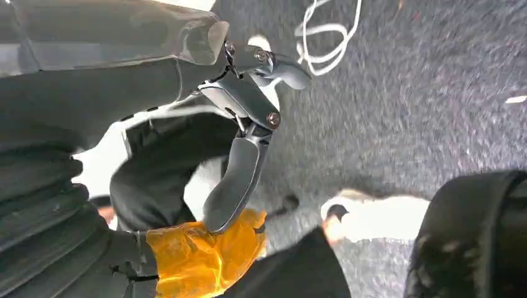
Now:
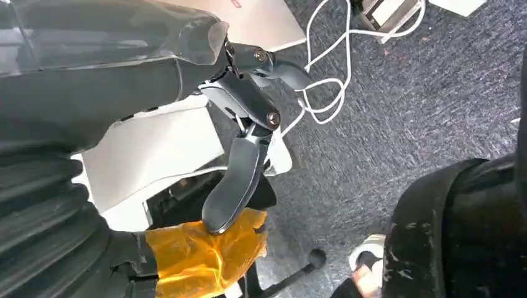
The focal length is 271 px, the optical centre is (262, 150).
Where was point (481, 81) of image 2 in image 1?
[490, 55]
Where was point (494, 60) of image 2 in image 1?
[511, 33]
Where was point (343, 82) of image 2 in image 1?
[348, 32]
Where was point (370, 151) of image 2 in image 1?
[361, 109]
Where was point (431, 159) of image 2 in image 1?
[418, 127]
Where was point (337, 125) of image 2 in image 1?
[333, 78]
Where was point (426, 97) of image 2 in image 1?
[429, 63]
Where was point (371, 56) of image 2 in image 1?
[383, 7]
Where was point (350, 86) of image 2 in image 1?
[354, 38]
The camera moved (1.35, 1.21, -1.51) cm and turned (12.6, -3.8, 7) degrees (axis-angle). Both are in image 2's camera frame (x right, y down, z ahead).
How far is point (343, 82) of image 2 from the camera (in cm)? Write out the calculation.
Same point in image 1: (348, 32)
Lens distortion: small
With the camera's turn undone = (348, 32) rotated by (-12.6, 3.8, -7) degrees = (350, 86)
Parallax in x = 350 - 343 = 7 px, too small to triangulate
Depth ~ 70.0 cm
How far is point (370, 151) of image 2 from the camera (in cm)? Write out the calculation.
Same point in image 1: (361, 109)
Lens distortion: small
With the camera's turn undone = (361, 109) rotated by (-12.6, 3.8, -7) degrees = (378, 156)
Parallax in x = 378 - 370 = 8 px, too small to triangulate
Depth ~ 68.5 cm
